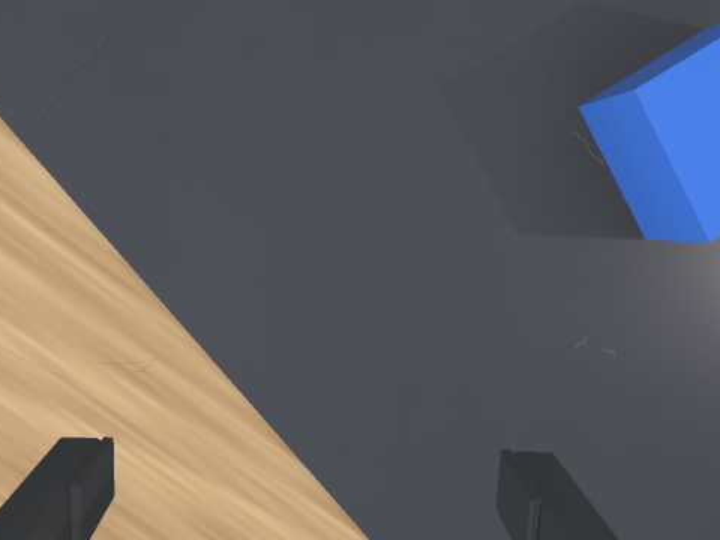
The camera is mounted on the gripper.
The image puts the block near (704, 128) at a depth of twenty-two centimetres.
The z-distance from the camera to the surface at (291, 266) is twenty-three centimetres.
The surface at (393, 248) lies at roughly twenty-four centimetres from the camera.
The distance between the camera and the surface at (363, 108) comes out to twenty-three centimetres.
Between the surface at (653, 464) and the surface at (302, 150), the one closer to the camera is the surface at (302, 150).
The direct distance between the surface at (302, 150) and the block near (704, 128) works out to twelve centimetres.
